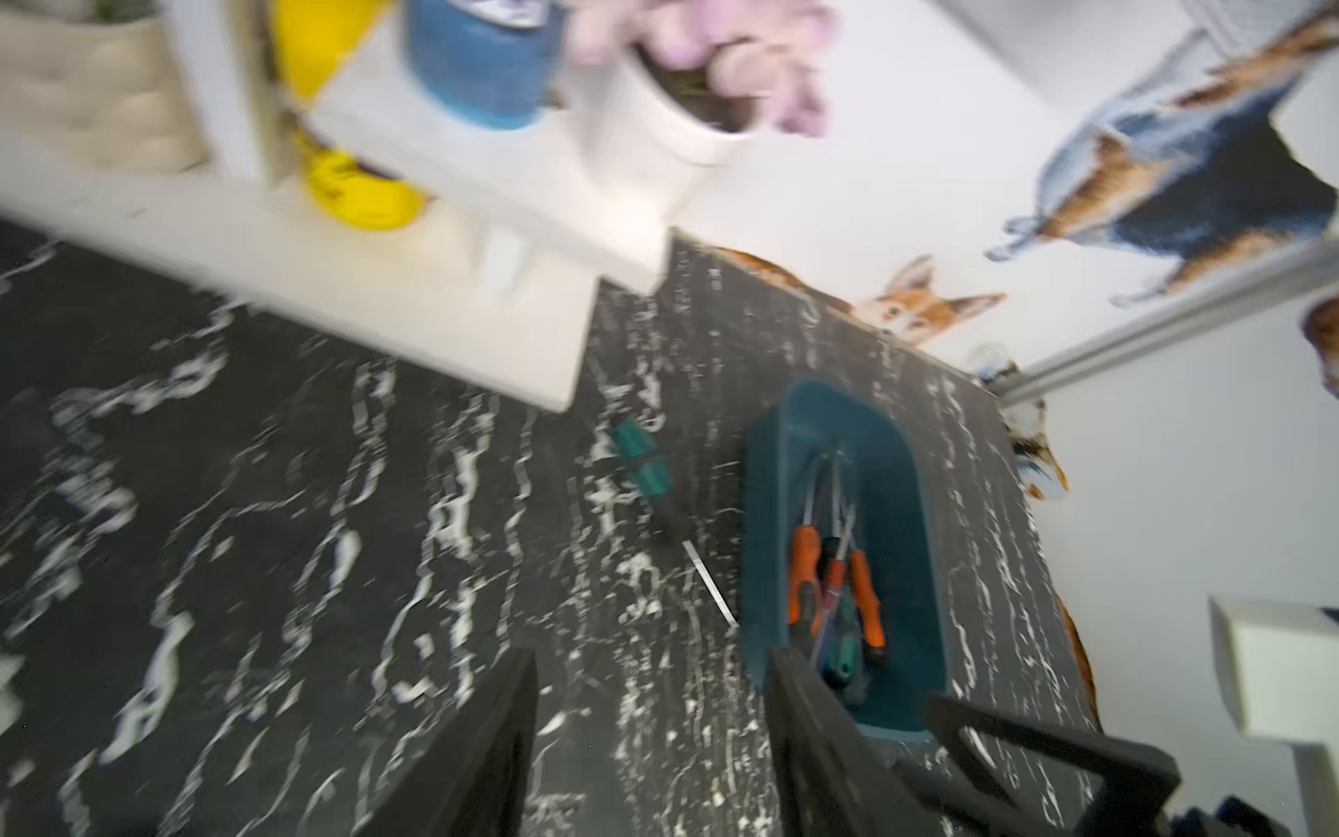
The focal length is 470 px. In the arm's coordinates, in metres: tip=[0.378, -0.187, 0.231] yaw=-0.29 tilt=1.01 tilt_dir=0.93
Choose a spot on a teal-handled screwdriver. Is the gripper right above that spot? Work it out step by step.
Teal-handled screwdriver: pixel (634, 443)
Where the gripper would land: (472, 662)
Error right in the image: about 0.099 m
Error up in the image: about 0.143 m
Image right, in the arm's axes = (cos(yaw), sin(yaw)) = (cos(-0.29), sin(-0.29)) = (0.958, -0.286)
Image up, in the arm's axes = (-sin(yaw), cos(yaw)) = (0.286, 0.958)
Move = error right * image right + error up * image up = 0.099 * (0.958, -0.286) + 0.143 * (0.286, 0.958) = (0.136, 0.109) m
Goal = tip + move = (0.378, -0.187) + (0.136, 0.109) = (0.514, -0.078) m
Distance to move = sqrt(0.136^2 + 0.109^2) = 0.174 m
Lined up (within 0.02 m)? 0.174 >= 0.02, so no
